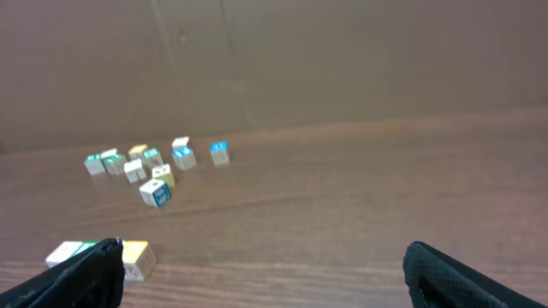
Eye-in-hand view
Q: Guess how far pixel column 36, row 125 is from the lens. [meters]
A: 0.756 m
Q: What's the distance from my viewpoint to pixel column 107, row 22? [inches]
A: 22.9 in
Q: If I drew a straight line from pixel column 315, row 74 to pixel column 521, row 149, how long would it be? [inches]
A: 14.2 in
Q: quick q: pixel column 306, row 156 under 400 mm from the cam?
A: Nope
